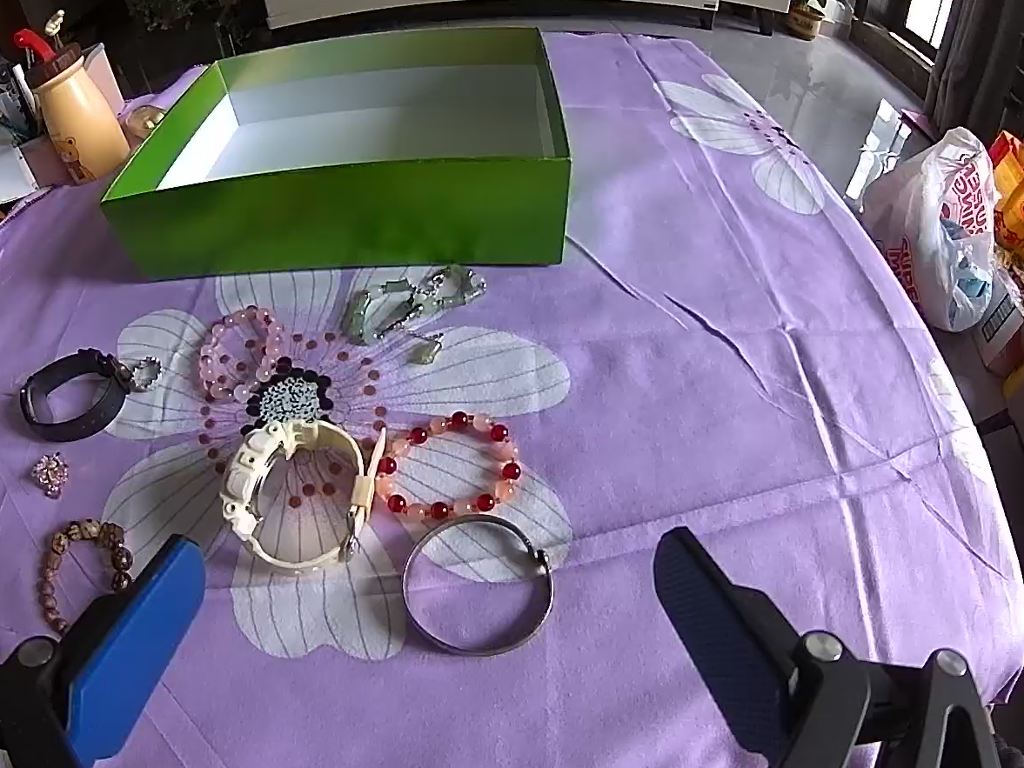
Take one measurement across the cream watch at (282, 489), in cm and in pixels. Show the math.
Actual size ~ 6.0 cm
Endpoints: (225, 477), (370, 508)
Size in pixels = sqrt((370 - 225)**2 + (508 - 477)**2) = 148 px
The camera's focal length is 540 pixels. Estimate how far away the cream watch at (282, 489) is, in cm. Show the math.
Distance from the camera = focal length * actual size / size in pixels = 540 * 6.0 / 148 = 21.9 cm
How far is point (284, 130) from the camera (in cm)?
41.9
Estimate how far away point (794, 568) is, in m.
0.19
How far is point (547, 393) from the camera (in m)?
0.26
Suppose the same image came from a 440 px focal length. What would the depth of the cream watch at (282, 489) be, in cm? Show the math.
Distance from the camera = focal length * actual size / size in pixels = 440 * 6.0 / 148 = 17.8 cm
